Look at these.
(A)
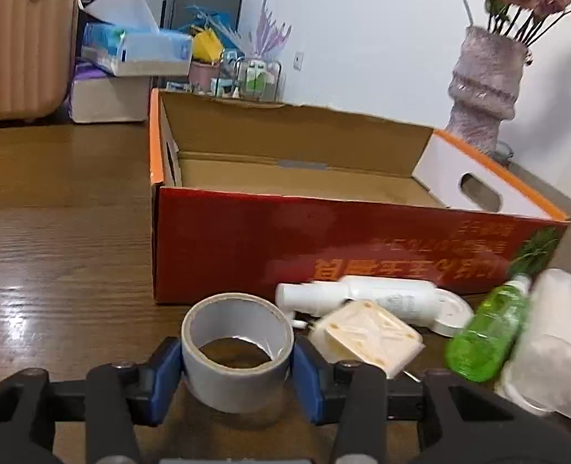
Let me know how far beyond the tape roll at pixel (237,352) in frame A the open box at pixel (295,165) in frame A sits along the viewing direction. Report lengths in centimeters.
24.3 cm
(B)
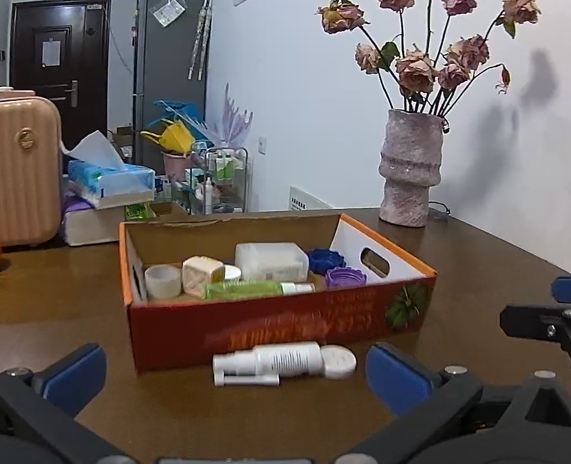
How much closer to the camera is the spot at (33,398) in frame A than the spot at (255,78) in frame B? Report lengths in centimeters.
209.1 cm
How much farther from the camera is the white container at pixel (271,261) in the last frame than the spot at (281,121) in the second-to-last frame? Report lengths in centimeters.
10.0 cm
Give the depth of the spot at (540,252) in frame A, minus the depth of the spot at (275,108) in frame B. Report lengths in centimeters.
-166.3 cm
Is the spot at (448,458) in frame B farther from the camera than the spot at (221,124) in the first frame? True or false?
False
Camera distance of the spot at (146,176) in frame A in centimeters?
35.5 cm
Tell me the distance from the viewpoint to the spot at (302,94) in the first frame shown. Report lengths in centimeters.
187.4 cm
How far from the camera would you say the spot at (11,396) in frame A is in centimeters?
7.4 cm
